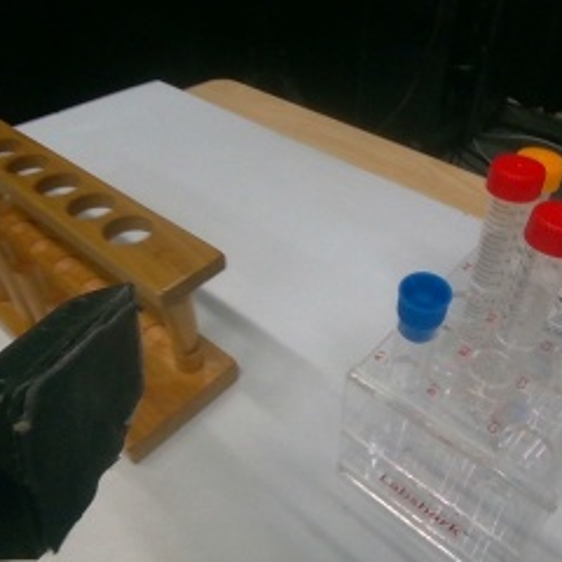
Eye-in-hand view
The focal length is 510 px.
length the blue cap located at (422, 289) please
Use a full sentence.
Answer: The longest visible dimension of the blue cap located at (422, 289) is 2.2 centimeters.
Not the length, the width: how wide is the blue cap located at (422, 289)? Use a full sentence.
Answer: The true width of the blue cap located at (422, 289) is 1.5 centimeters.
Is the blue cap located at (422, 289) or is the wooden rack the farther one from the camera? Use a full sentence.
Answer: Of the blue cap located at (422, 289) and the wooden rack, the one with the larger depth is the wooden rack.
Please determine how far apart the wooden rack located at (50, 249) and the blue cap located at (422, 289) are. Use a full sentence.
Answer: The 3D distance between the wooden rack located at (50, 249) and the blue cap located at (422, 289) comes to 27.0 centimeters.
